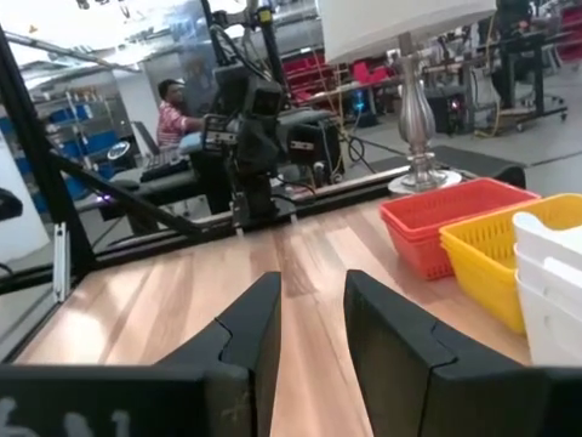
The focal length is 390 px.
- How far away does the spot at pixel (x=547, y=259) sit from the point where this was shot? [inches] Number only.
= 9.8
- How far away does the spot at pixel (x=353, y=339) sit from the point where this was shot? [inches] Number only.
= 3.8
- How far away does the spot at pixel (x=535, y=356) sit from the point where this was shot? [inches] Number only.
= 12.1
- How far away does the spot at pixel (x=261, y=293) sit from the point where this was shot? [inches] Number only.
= 3.5
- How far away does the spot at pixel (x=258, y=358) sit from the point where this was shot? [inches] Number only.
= 2.6
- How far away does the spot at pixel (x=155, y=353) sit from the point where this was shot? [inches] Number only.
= 17.7
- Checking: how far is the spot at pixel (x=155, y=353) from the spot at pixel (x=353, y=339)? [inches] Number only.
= 16.3
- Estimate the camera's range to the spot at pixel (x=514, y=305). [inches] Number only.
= 13.5
